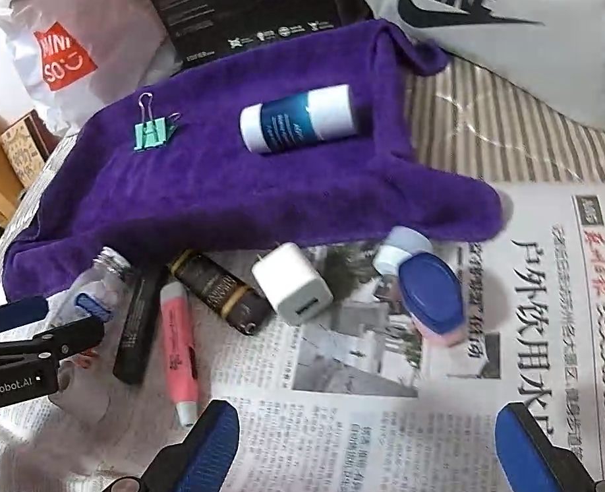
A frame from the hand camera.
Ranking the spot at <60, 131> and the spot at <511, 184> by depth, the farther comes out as the spot at <60, 131>.
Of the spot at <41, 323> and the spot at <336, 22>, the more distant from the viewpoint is the spot at <336, 22>.
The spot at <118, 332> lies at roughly 0.240 m from the camera.
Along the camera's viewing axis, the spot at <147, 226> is 0.236 m out.
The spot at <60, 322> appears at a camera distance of 0.215 m.
